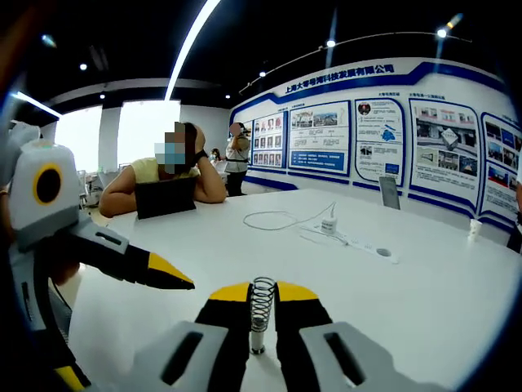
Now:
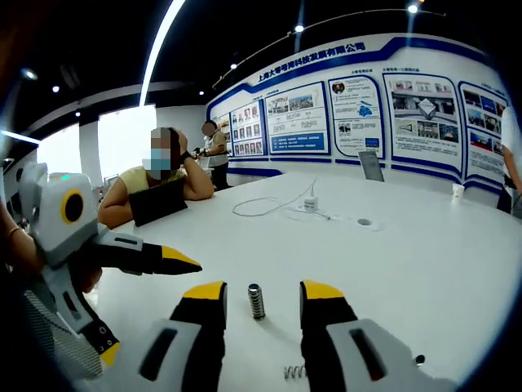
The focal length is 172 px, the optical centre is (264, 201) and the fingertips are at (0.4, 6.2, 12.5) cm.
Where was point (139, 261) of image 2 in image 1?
[121, 266]
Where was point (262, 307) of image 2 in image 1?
[262, 342]
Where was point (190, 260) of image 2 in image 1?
[181, 275]
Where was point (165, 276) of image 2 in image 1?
[150, 288]
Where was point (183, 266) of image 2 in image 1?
[171, 281]
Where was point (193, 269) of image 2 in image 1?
[184, 285]
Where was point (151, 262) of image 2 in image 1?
[134, 270]
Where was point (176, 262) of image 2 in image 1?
[164, 275]
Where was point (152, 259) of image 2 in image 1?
[136, 266]
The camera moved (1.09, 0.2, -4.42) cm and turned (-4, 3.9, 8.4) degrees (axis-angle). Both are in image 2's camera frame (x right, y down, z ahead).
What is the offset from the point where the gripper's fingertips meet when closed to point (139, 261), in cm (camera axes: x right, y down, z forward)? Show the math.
Match in image 1: (121, 266)
Lens distortion: too large to triangulate
Depth ≈ 13.1 cm
Right of the camera ≈ -12.4 cm
Down from the camera ≈ 6.0 cm
Offset = (right, down, depth) − fingertips = (-12.4, 6.0, 13.1) − (0.4, 6.2, 12.5) = (-12.8, -0.2, 0.6) cm
Is that point where the fingertips would close? no
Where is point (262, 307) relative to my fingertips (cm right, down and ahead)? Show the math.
Match in image 1: (262, 342)
Lens distortion: too large to triangulate
Depth ≈ 17.5 cm
Right of the camera ≈ -0.2 cm
Down from the camera ≈ 12.4 cm
Offset = (right, down, depth) − fingertips = (-0.2, 12.4, 17.5) − (0.4, 6.2, 12.5) = (-0.6, 6.2, 5.0) cm
Is that point where the fingertips would close? no
